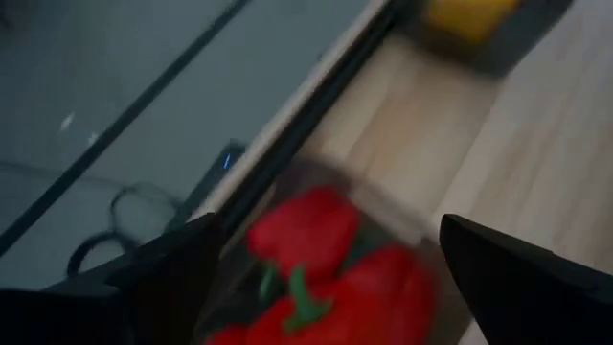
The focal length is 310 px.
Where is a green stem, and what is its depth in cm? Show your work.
Position in the image: (311, 310)
Endpoints: (294, 300), (331, 305)
Size in the image = √((331 − 294)² + (305 − 300)²) = 37 px
Real size ≈ 1.8 cm
Distance = focal length × real size / size in the image = 310 × 1.8 / 37 = 15.1 cm
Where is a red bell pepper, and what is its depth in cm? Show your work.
Position in the image: (303, 235)
Endpoints: (278, 207), (341, 262)
Size in the image = √((341 − 278)² + (262 − 207)²) = 84 px
Real size ≈ 5.2 cm
Distance = focal length × real size / size in the image = 310 × 5.2 / 84 = 19.2 cm
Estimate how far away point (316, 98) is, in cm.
29.7
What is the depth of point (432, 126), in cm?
28.8
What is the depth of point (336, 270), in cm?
18.8
